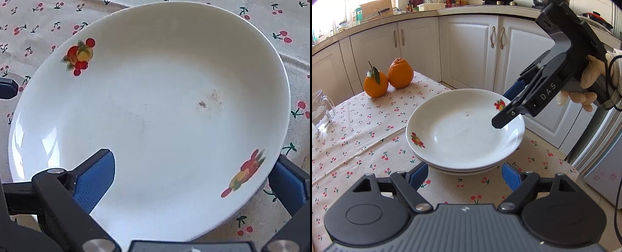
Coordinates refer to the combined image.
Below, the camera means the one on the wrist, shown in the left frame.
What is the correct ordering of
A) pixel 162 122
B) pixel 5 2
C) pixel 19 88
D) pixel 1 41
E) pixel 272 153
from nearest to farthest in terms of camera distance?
pixel 272 153, pixel 162 122, pixel 19 88, pixel 1 41, pixel 5 2

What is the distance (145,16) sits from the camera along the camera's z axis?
22.3 centimetres

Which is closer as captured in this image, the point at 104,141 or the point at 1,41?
the point at 104,141

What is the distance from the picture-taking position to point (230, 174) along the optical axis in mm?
163

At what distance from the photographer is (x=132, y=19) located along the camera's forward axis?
22.5 cm

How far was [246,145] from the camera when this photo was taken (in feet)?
0.542

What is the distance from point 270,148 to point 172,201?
0.062 m

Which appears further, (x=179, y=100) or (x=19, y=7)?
(x=19, y=7)

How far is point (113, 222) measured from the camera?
16.5cm

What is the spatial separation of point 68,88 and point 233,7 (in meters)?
0.167

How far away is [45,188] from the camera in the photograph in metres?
0.087

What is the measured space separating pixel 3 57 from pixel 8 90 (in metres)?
0.128

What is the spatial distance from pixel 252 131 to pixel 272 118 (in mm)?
14

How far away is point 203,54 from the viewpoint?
0.715 feet

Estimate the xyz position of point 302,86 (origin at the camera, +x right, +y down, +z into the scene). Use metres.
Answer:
(0.114, -0.028, 0.221)

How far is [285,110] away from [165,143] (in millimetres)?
77

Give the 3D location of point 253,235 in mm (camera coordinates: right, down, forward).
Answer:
(61, 72, 186)

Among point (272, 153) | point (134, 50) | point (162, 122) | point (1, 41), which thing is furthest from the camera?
point (1, 41)

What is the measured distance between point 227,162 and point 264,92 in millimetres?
45

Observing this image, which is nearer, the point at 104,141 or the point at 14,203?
the point at 14,203

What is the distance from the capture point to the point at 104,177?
0.410ft

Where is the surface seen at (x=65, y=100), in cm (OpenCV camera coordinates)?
(-6.4, -1.7, 21.6)

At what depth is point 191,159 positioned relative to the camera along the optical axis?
0.606 feet
